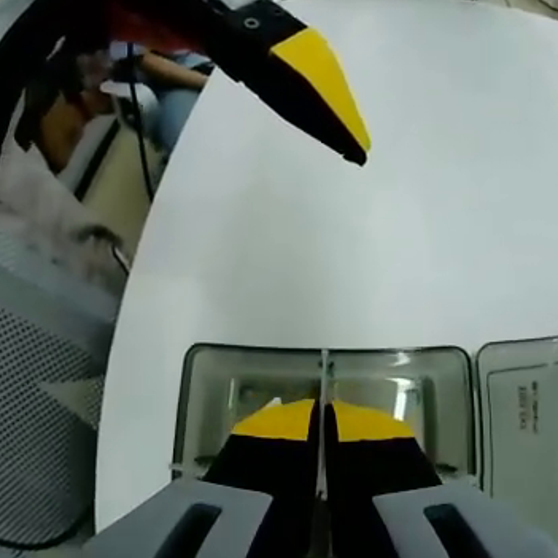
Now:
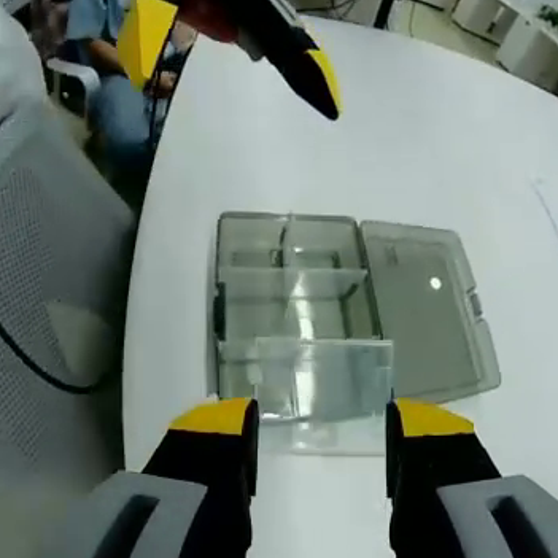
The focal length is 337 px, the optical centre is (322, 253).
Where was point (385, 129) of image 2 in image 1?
[507, 129]
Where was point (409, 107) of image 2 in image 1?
[532, 93]
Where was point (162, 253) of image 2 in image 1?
[145, 373]
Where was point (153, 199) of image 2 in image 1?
[141, 279]
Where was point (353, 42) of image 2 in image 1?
[441, 14]
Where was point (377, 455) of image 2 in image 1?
out of view
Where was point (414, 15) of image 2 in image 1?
out of view
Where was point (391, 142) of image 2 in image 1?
[519, 150]
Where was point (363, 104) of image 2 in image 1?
[469, 92]
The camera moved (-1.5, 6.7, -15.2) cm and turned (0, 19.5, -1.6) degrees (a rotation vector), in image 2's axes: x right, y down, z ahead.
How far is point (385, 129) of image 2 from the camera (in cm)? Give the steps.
Same point in image 1: (507, 129)
Lens distortion: too large to triangulate
Depth by eye: about 44.6 cm
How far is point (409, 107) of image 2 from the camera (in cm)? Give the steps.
Same point in image 1: (532, 93)
Lens distortion: too large to triangulate
Depth by eye: about 49.8 cm
